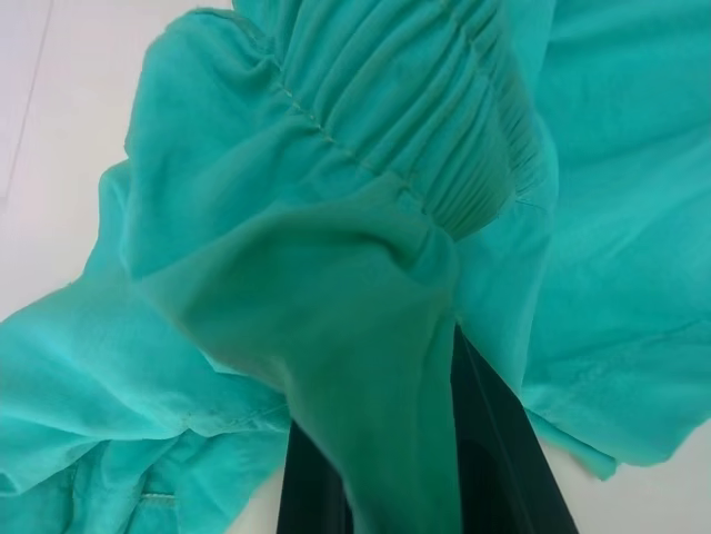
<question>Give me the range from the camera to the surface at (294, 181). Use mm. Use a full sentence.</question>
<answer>The picture puts the surface at (294, 181) at a depth of 76 mm.</answer>
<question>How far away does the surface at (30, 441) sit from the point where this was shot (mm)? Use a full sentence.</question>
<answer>The z-distance from the camera to the surface at (30, 441) is 121 mm.</answer>
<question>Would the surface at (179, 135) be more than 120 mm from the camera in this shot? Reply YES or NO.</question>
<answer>NO</answer>
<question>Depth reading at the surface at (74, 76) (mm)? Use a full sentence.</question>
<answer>The surface at (74, 76) lies at roughly 247 mm from the camera.</answer>
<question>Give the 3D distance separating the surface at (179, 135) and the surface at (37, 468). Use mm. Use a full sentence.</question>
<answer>The surface at (179, 135) and the surface at (37, 468) are 114 mm apart.</answer>
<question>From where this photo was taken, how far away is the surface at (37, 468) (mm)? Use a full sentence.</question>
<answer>The distance from the camera to the surface at (37, 468) is 127 mm.</answer>
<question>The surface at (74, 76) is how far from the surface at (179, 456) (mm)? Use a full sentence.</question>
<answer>A string stretched from the surface at (179, 456) to the surface at (74, 76) would measure 227 mm.</answer>
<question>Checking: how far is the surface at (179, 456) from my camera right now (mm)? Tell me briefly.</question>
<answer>The surface at (179, 456) is at a depth of 144 mm.</answer>
